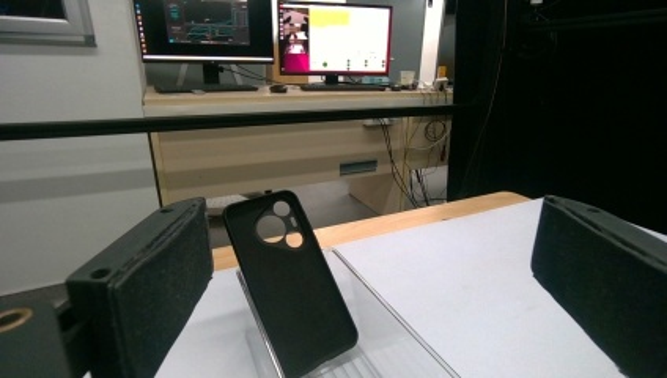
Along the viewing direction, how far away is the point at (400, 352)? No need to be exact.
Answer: 10 in or so.
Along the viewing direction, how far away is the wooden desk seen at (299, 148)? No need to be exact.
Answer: 61 in or so.
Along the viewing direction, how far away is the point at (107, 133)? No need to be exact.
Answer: 37 in or so.
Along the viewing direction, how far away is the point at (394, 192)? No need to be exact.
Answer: 76 in or so.
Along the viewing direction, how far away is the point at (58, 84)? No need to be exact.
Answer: 43 in or so.
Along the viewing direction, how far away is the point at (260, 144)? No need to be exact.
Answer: 58 in or so.
